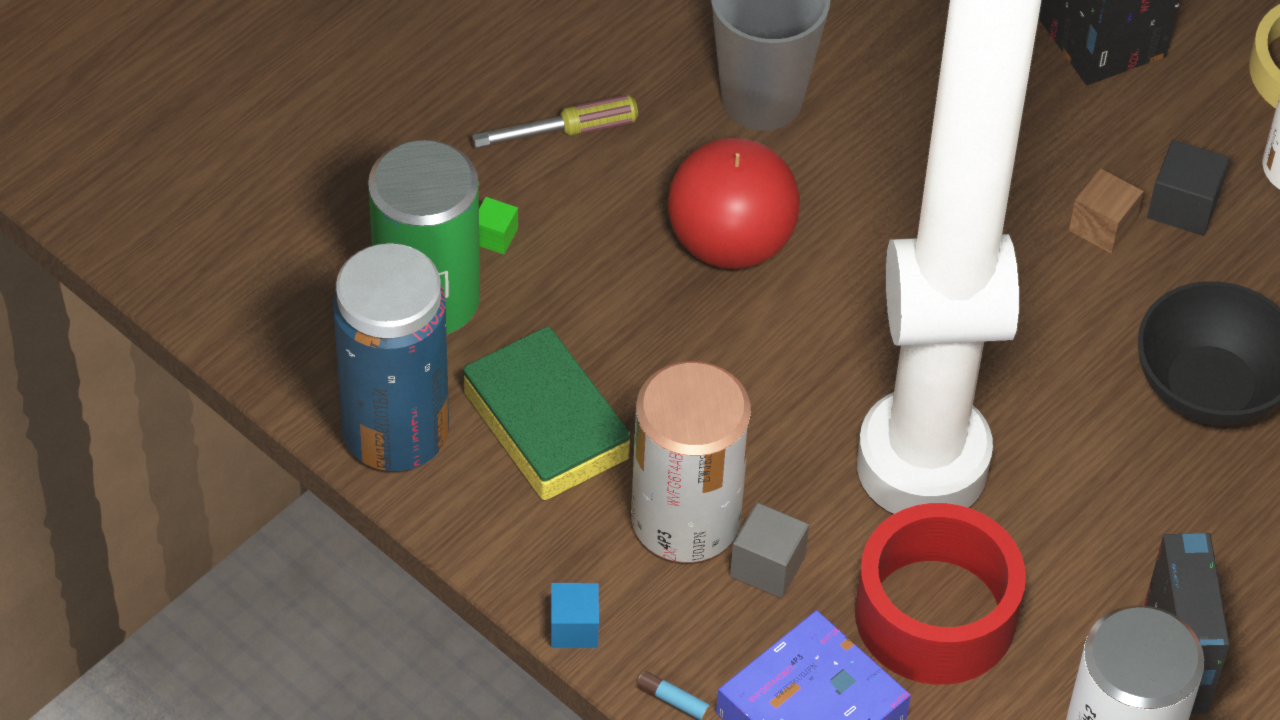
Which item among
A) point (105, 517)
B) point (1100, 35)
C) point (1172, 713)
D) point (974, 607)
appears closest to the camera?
point (1172, 713)

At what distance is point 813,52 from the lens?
7.364 ft

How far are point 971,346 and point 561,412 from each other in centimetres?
26.9

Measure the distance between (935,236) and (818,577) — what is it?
0.863 feet

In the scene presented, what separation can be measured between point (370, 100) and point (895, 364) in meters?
0.395

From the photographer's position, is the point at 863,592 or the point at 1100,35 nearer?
the point at 863,592

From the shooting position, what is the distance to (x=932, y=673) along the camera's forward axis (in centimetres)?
204.4

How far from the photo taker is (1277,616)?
2088 mm

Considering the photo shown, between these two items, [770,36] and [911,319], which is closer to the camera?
[911,319]

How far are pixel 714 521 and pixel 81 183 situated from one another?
1.614 feet

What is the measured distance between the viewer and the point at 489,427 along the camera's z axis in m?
2.150

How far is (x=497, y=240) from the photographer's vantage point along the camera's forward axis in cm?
222.2

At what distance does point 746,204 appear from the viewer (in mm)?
2171

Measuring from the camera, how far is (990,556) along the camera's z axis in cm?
207.1

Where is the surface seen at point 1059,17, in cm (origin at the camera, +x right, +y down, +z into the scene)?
(27.8, -22.7, 232.7)

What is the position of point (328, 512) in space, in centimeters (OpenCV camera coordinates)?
(-27.5, 13.4, 309.4)

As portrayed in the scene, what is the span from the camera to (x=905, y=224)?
225.4 cm
